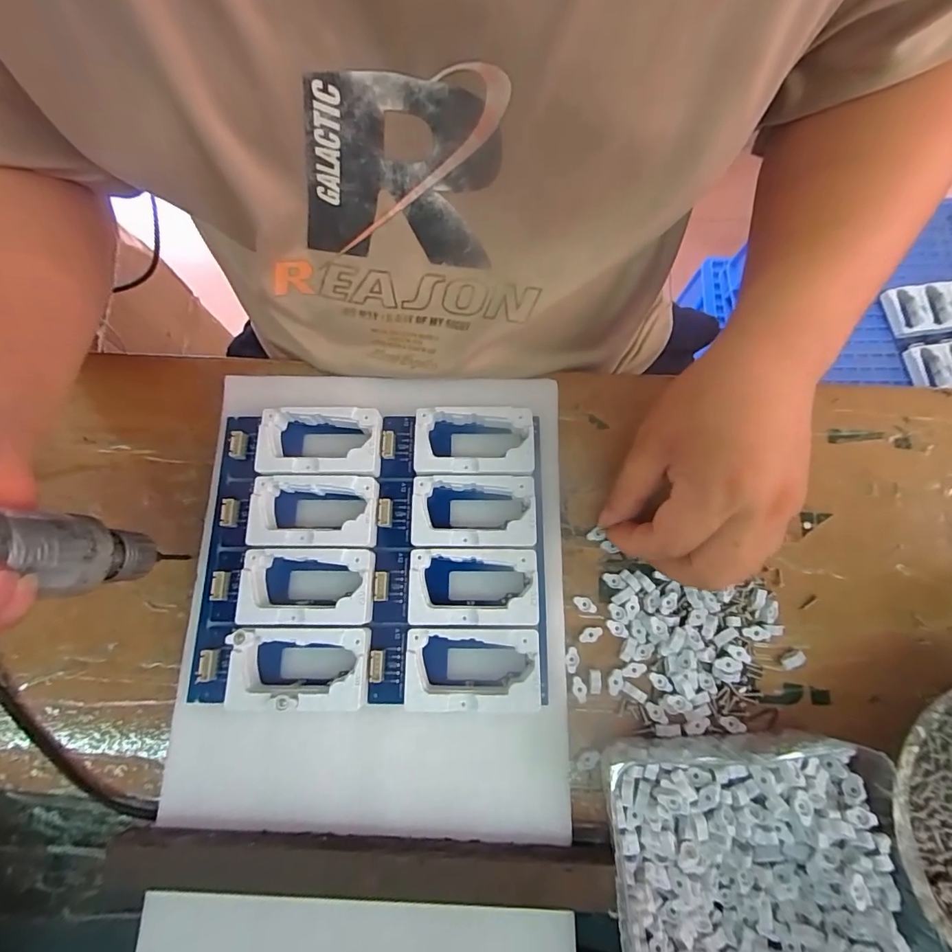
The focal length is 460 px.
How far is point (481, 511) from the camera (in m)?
0.252
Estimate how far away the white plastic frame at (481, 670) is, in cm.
24.2
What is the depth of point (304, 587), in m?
0.242
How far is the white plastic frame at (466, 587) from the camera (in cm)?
24.9
